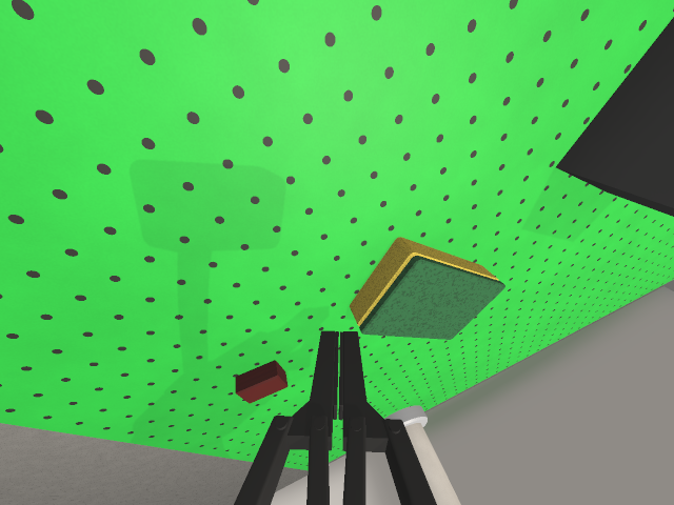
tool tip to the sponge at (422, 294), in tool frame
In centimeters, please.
5.6 cm to the right, then 0.8 cm up, then 3.2 cm forward.
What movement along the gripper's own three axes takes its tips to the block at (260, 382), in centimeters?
6.2 cm to the left, then 7.1 cm down, then 1.7 cm forward.
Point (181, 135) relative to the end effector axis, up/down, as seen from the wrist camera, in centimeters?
10.7 cm up.
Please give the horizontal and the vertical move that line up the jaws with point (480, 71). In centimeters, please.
6.6 cm to the right, then 13.2 cm up.
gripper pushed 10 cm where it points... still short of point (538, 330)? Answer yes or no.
Yes.
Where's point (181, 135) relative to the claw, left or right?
Left.
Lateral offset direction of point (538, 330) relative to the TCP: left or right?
Right.
